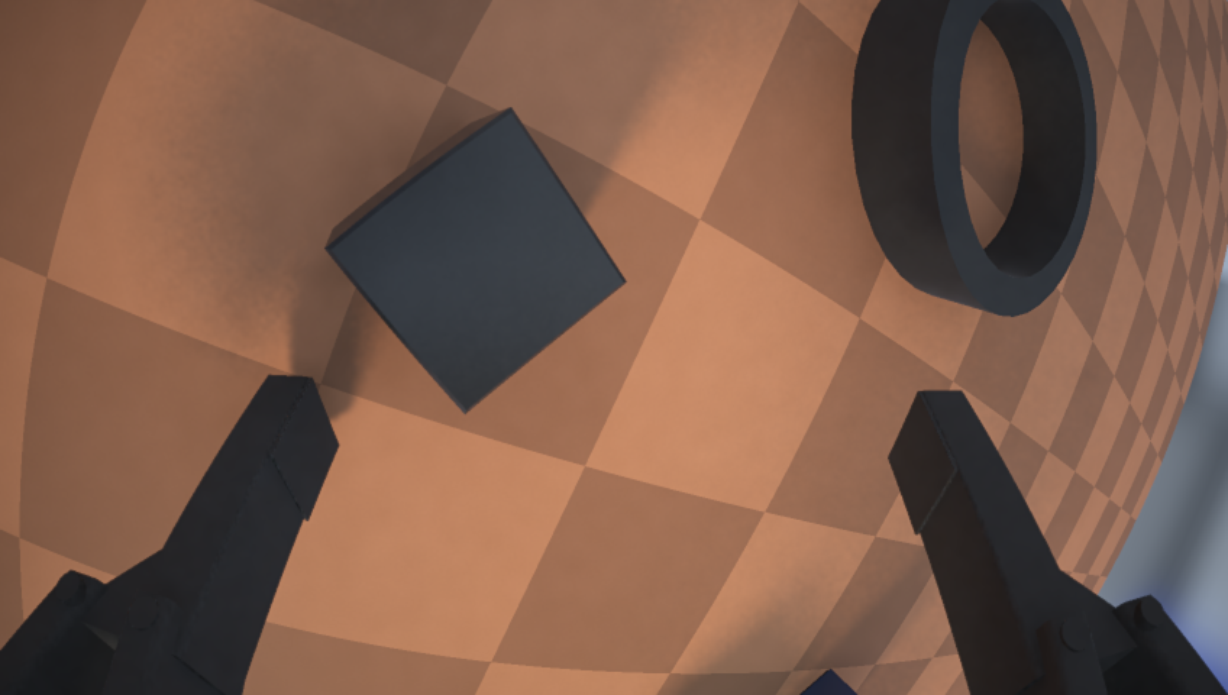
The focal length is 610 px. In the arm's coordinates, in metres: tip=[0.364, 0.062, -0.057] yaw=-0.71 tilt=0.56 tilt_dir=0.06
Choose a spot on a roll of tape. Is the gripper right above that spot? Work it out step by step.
Roll of tape: at (926, 149)
Going straight down, the gripper lands at: (558, 371)
Gap right in the picture ≈ 0.072 m
Gap up in the picture ≈ 0.048 m
Picture right, in the arm's axes = (cos(yaw), sin(yaw)) = (cos(-0.71), sin(-0.71)) = (0.758, -0.652)
Picture up, in the arm's axes = (-sin(yaw), cos(yaw)) = (0.652, 0.758)
Move = gap right × picture right + gap up × picture up = 0.072 × (0.758, -0.652) + 0.048 × (0.652, 0.758) = (0.086, -0.011) m
Goal = tip + move = (0.364, 0.062) + (0.086, -0.011) = (0.450, 0.051) m
Length of the move = √(0.086² + (-0.011)²) = 0.087 m
Lined up (within 0.02 m)? 0.087 ≥ 0.02, so no
